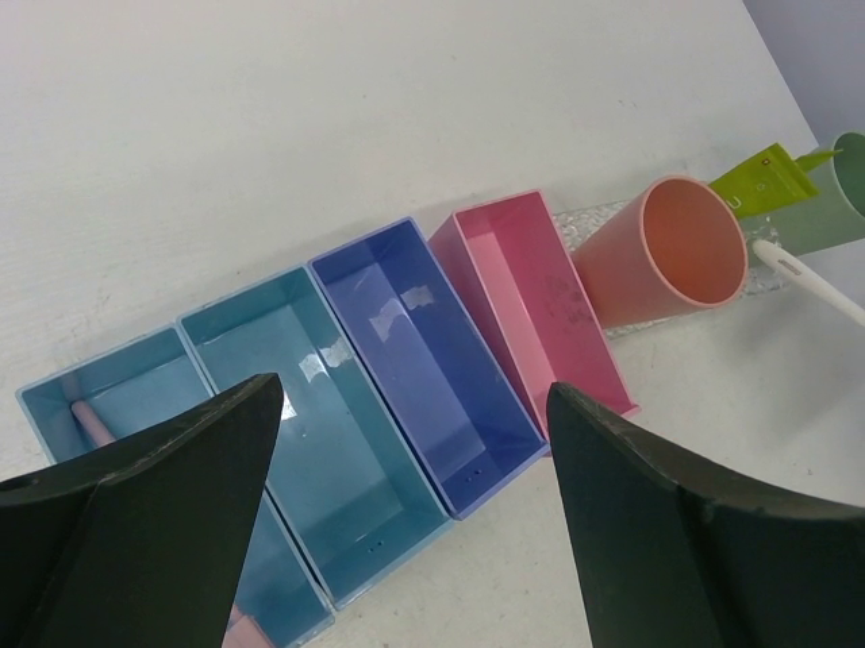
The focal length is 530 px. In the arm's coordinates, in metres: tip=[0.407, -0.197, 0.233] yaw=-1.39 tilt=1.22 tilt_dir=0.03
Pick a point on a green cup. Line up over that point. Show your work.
Green cup: at (845, 203)
Going straight down, the gripper lands at: (305, 448)
Error right in the picture ≈ 0.366 m
Error up in the picture ≈ 0.183 m
Picture right, in the arm's axes = (cos(yaw), sin(yaw)) = (cos(-1.39), sin(-1.39)) = (0.180, -0.984)
Picture up, in the arm's axes = (-sin(yaw), cos(yaw)) = (0.984, 0.180)
Move = error right × picture right + error up × picture up = 0.366 × (0.180, -0.984) + 0.183 × (0.984, 0.180) = (0.246, -0.327) m
New position = tip + move = (0.407, -0.197) + (0.246, -0.327) = (0.653, -0.524) m
Distance to move = √(0.246² + (-0.327)²) = 0.409 m
Lined up before moving (within 0.02 m)? 0.409 ≥ 0.02, so no
